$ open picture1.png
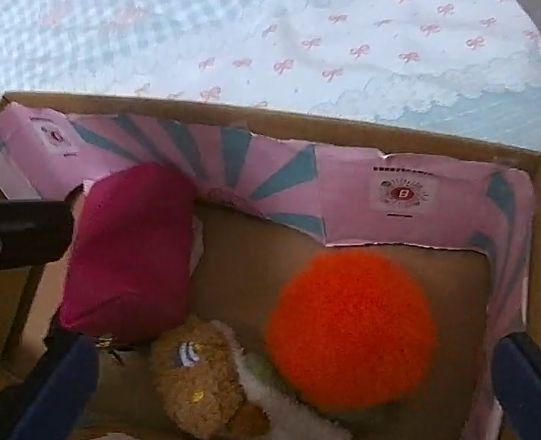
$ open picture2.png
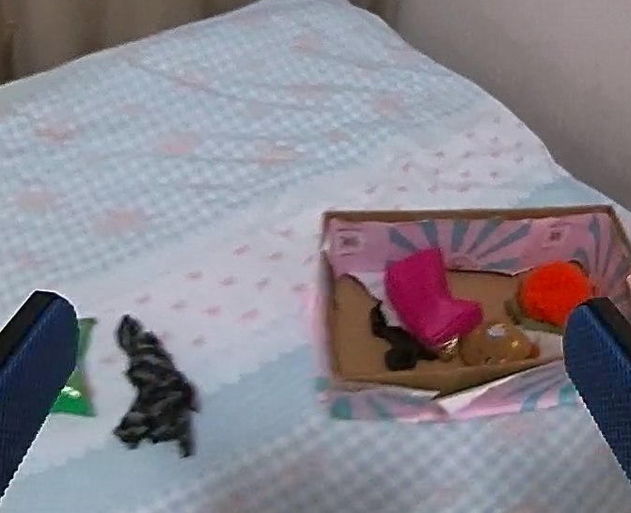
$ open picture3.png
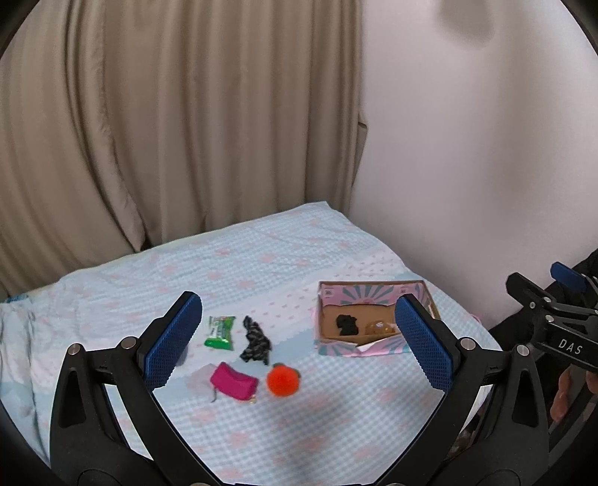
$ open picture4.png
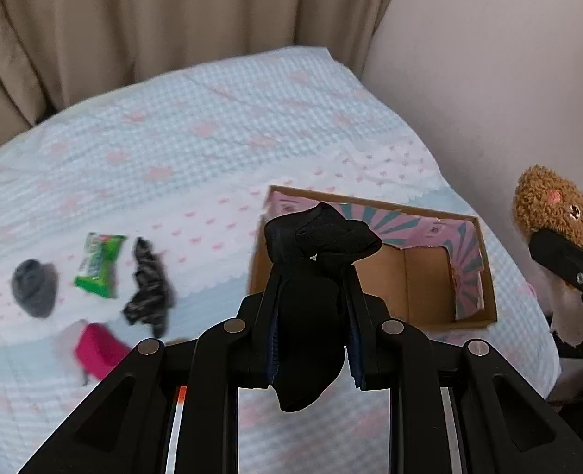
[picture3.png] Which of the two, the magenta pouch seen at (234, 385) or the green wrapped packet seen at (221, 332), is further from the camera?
The green wrapped packet.
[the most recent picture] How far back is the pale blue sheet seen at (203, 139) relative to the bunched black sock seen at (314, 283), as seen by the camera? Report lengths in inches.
15.8 inches.
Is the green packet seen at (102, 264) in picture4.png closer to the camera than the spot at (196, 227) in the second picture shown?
Yes.
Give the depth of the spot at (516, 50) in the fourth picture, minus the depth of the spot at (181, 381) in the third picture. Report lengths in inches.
-4.4 inches.
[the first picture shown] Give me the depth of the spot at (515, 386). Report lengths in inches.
3.7 inches.
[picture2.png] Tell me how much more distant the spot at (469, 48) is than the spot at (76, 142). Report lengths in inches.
10.5 inches.
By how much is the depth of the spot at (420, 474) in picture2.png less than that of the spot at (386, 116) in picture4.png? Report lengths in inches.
3.9 inches.
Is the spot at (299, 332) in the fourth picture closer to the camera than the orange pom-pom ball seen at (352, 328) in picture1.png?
Yes.
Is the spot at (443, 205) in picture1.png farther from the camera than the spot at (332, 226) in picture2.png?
No.
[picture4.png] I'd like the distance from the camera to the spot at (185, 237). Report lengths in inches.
17.2 inches.
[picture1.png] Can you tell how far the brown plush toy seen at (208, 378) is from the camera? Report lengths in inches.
8.3 inches.
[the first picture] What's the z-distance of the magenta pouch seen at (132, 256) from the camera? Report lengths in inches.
9.3 inches.
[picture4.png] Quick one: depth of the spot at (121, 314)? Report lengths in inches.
14.6 inches.
